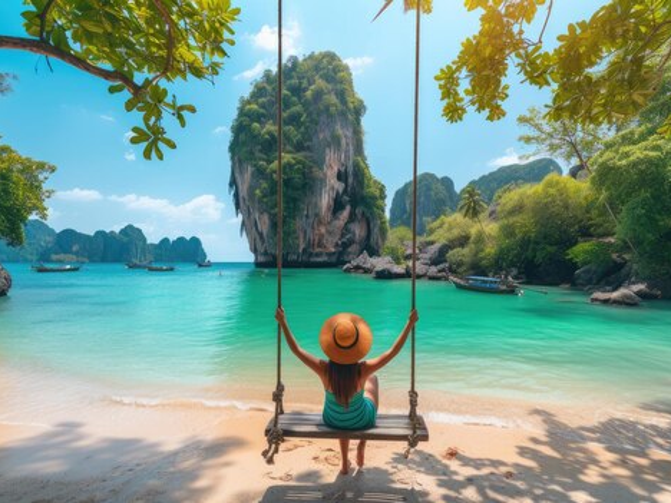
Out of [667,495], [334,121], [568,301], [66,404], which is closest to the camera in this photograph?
[667,495]

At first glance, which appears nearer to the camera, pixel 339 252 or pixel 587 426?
pixel 587 426

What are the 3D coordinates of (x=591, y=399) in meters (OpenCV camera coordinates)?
(4.16, 2.39, 5.32)

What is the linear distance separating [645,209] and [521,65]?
18.6 m

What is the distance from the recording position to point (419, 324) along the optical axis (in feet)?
40.2

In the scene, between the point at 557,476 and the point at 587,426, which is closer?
the point at 557,476

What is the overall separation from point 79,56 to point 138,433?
13.2 feet

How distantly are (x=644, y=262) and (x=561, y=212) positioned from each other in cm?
893

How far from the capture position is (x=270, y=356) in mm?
8337

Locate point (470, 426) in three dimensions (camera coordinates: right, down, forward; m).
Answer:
(1.73, 2.22, 4.25)

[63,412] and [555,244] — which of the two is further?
[555,244]

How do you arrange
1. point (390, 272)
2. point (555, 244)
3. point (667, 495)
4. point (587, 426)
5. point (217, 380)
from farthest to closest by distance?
point (390, 272), point (555, 244), point (217, 380), point (587, 426), point (667, 495)

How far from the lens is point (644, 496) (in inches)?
107

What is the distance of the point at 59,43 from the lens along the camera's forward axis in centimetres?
280

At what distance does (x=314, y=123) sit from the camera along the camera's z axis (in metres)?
49.5

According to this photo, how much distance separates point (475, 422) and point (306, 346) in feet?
20.7

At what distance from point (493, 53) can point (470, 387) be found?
17.1 ft

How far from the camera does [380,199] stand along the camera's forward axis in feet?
178

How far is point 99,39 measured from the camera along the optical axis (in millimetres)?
2833

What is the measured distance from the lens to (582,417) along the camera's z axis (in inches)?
180

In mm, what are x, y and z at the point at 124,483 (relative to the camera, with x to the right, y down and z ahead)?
(-1821, 2020, 3092)

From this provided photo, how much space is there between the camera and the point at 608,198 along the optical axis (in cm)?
1875

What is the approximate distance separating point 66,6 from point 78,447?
170 inches
